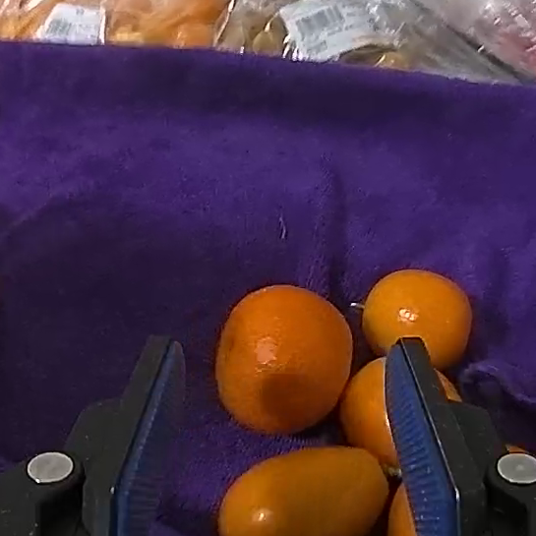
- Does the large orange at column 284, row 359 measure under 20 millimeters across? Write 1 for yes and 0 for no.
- 0
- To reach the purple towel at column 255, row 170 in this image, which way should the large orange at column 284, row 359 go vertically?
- up
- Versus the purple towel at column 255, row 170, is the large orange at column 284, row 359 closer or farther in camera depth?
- closer
